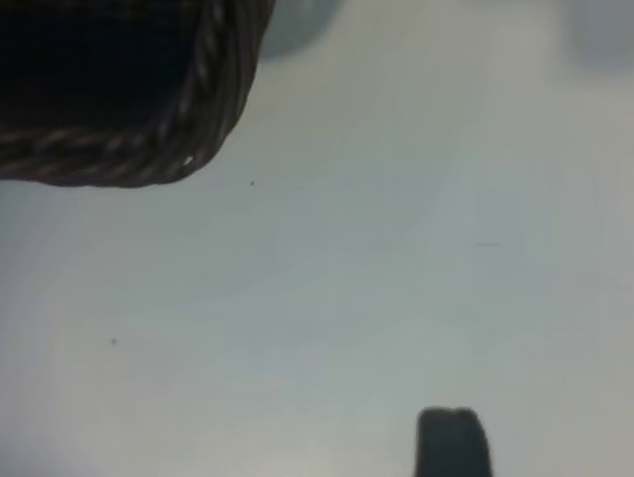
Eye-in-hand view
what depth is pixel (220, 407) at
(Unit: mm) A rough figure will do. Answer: It's about 327 mm away.
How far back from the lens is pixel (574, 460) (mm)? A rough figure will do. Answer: The camera is 304 mm from pixel (574, 460).
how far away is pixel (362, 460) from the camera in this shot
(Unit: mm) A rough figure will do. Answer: Roughly 319 mm.
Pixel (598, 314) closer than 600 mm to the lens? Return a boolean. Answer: True
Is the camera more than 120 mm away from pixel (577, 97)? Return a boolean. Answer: True
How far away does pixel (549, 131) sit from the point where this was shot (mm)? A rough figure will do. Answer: Close to 291 mm.
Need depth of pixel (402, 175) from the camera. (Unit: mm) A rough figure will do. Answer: About 305 mm.
